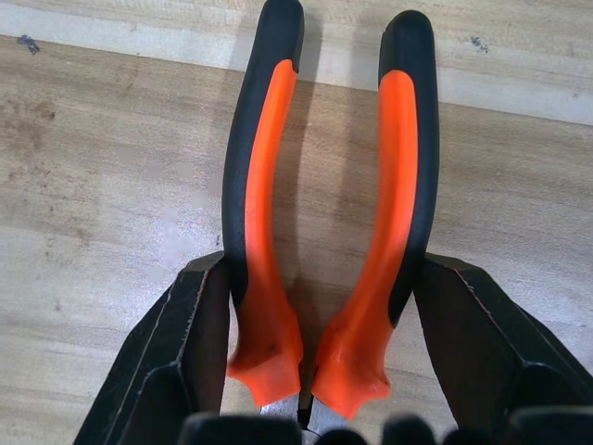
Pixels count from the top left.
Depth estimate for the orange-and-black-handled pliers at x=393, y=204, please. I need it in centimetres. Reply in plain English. The camera is separated from the orange-and-black-handled pliers at x=393, y=204 by 8.9 centimetres.
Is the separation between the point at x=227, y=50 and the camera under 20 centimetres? yes
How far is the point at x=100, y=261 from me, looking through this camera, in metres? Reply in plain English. From the viewpoint of this photo, the point at x=100, y=261 is 0.115 metres away.
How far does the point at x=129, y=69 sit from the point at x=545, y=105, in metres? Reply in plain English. distance from the point at x=545, y=105 to the point at x=129, y=69 is roughly 0.132 metres
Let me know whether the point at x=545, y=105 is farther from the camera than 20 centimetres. no
